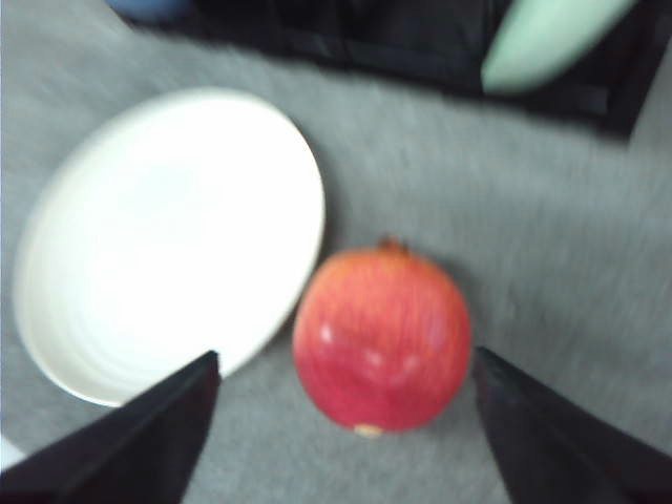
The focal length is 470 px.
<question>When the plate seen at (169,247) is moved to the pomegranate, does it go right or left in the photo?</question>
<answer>Right.</answer>
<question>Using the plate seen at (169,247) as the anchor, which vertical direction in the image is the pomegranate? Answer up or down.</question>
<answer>Down.</answer>
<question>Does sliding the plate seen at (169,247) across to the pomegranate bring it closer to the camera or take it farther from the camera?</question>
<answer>Closer.</answer>
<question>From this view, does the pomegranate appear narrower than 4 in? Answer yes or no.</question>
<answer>Yes.</answer>
